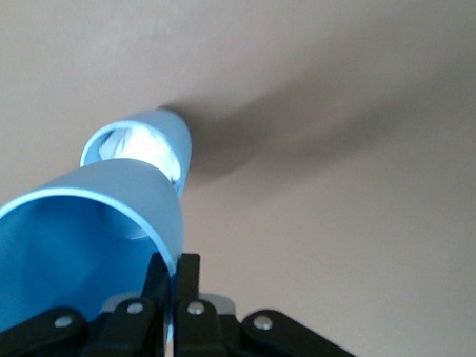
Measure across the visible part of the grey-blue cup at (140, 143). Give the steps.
Actual size: about 7.8 cm
Endpoints: (99, 130), (189, 159)
Apparent size = sqrt((189 - 99)^2 + (159 - 130)^2) = 95 px
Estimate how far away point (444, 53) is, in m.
0.348
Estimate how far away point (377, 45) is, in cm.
35.2
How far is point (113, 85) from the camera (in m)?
0.386
